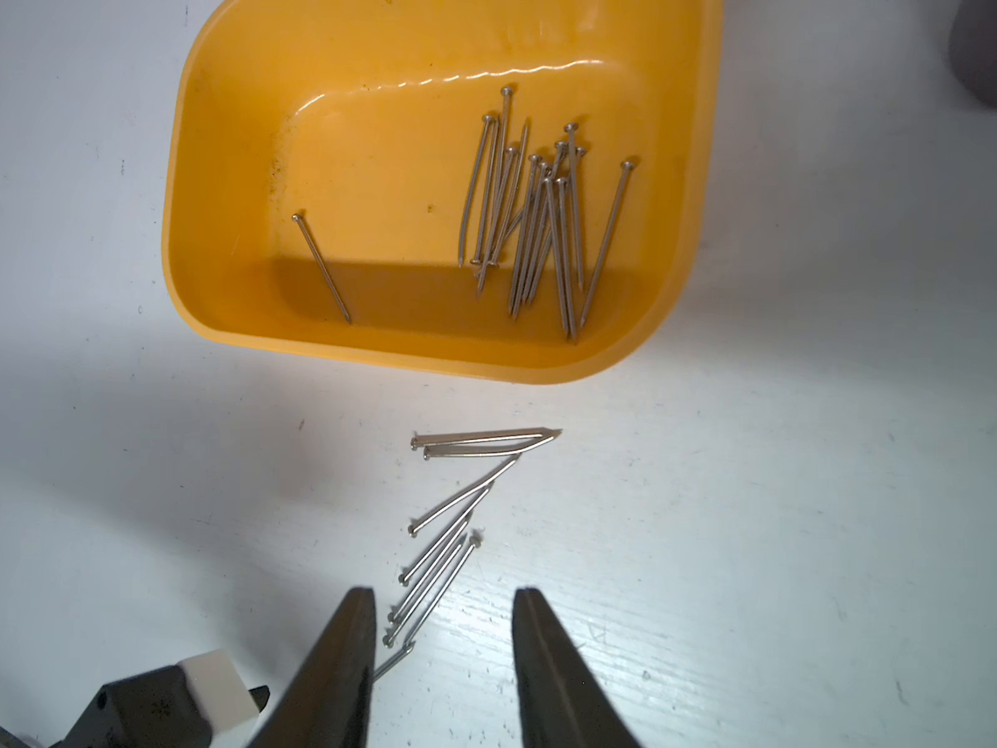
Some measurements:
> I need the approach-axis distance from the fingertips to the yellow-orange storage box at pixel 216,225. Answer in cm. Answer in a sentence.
The approach-axis offset between the TCP and the yellow-orange storage box at pixel 216,225 is 18.2 centimetres.
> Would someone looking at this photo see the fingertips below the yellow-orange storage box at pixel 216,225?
Yes.
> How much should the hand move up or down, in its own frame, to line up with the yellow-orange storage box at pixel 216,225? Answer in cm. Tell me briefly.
Move 5.0 centimetres up.
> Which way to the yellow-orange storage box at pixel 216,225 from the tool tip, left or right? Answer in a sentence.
Aligning the TCP with the yellow-orange storage box at pixel 216,225 requires a shift to the left.
